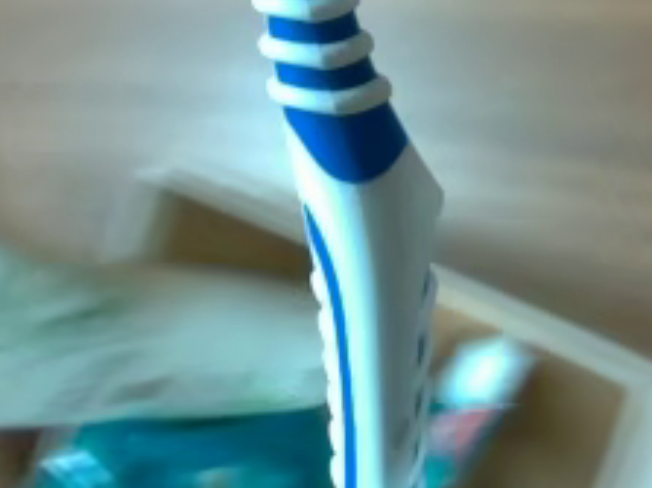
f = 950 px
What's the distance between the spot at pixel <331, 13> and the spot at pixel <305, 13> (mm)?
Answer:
2 mm
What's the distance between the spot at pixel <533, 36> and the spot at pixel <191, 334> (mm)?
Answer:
182 mm
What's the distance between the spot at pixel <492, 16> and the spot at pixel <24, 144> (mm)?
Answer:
262 mm
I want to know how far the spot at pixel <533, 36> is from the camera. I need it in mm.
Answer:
360 mm
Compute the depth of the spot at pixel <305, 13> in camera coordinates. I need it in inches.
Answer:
3.1 in
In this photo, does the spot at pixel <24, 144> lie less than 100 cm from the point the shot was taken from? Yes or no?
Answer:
yes
